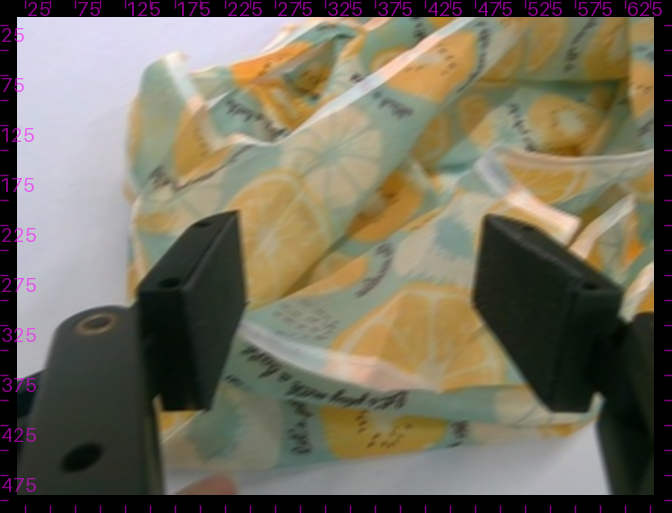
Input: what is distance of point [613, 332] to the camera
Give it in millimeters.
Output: The camera is 77 millimetres from point [613, 332].
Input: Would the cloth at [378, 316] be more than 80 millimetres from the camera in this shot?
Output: yep
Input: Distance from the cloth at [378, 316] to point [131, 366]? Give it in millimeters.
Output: It comes to 72 millimetres.
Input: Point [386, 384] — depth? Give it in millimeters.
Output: 110 millimetres, roughly.
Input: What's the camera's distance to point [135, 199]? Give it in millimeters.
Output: Point [135, 199] sits about 169 millimetres away.
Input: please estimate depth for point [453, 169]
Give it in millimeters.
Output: Depth: 223 millimetres.
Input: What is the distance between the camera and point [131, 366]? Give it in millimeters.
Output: That's 60 millimetres.
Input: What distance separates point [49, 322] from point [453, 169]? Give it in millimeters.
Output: Just about 192 millimetres.
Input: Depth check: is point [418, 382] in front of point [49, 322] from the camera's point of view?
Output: yep
